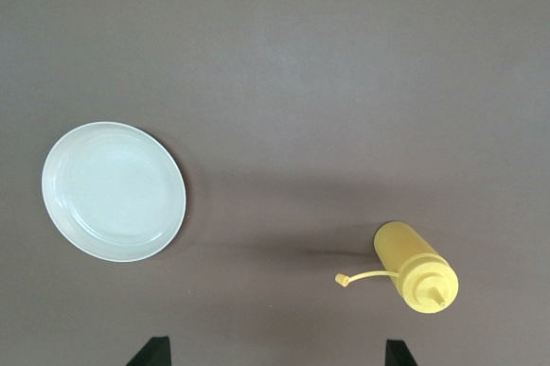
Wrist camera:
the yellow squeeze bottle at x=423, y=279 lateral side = right
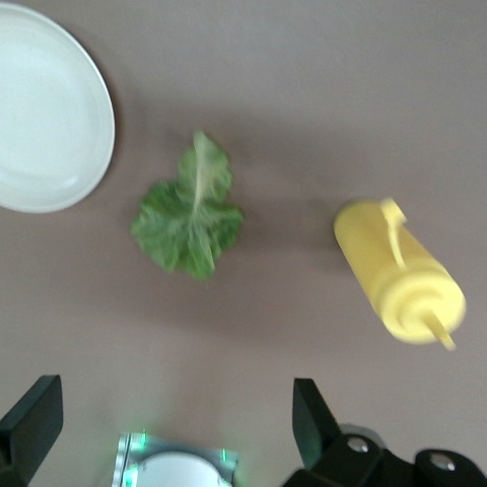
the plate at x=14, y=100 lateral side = left
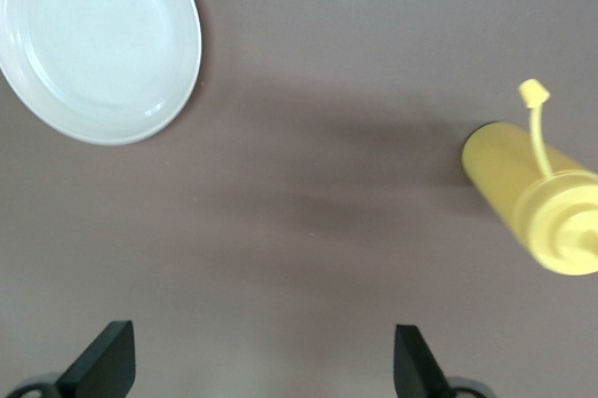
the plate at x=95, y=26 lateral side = left
